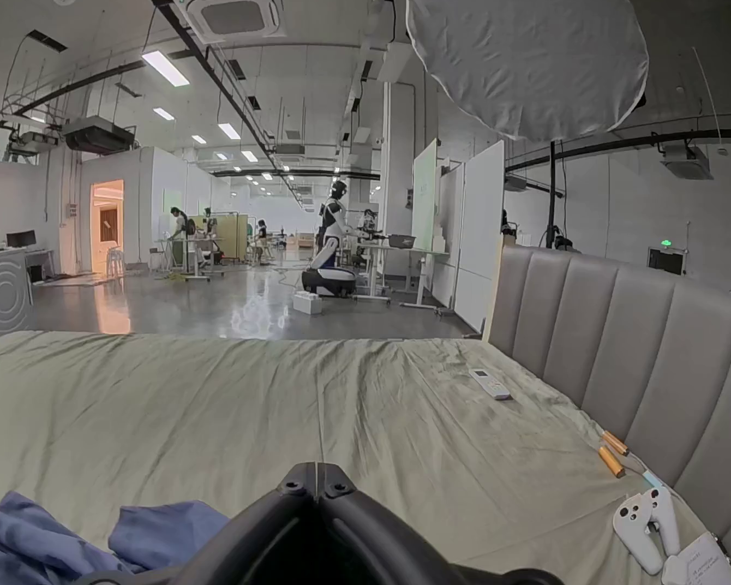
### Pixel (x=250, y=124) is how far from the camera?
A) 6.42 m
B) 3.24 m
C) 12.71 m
A

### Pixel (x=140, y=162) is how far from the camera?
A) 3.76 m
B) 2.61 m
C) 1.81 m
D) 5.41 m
D

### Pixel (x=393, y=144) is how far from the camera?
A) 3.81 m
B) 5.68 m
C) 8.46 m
B

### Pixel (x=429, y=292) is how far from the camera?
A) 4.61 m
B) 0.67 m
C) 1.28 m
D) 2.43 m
A

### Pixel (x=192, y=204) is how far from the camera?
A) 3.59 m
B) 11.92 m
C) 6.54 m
C

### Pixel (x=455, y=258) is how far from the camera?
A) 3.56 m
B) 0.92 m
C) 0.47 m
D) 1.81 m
A

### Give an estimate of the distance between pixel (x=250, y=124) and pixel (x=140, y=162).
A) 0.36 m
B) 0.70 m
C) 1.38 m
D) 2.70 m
D

